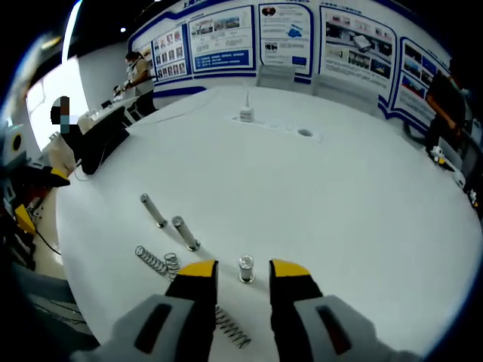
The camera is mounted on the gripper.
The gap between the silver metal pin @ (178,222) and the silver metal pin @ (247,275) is 5.8 cm.
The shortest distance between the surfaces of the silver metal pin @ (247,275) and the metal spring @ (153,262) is 8.5 cm.
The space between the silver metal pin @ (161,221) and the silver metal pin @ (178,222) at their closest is 5.0 cm.
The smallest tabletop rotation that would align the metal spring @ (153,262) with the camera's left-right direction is 23 degrees.
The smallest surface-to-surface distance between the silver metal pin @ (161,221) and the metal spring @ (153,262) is 3.8 cm.
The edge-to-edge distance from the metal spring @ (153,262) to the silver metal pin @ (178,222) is 3.6 cm.
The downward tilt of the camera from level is 43 degrees.
